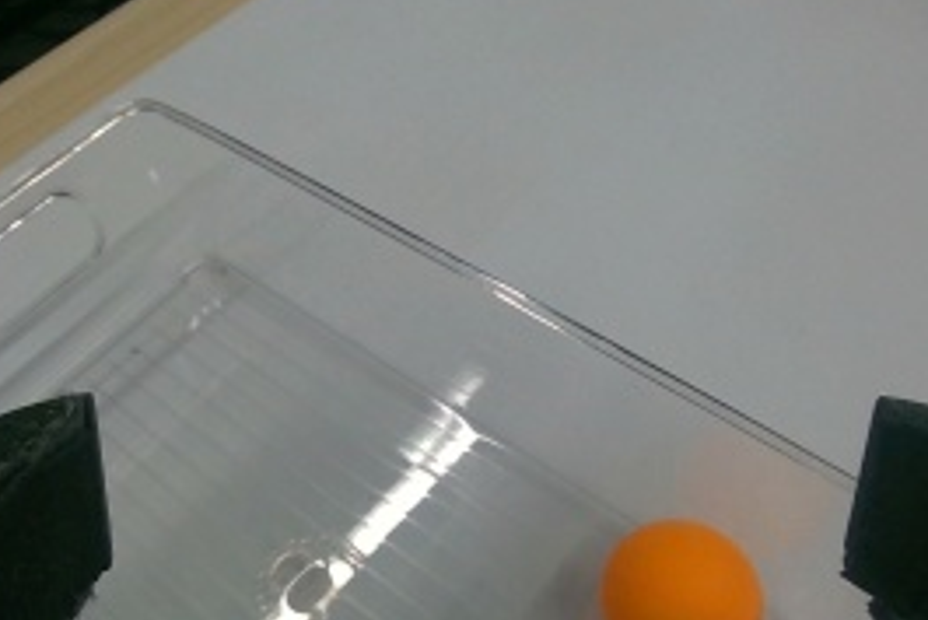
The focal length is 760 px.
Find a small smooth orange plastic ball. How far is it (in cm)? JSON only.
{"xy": [681, 586], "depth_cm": 18.9}
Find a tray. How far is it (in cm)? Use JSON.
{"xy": [397, 450], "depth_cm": 26.0}
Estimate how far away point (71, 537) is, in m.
0.076
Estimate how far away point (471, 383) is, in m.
0.273
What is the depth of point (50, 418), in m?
0.078
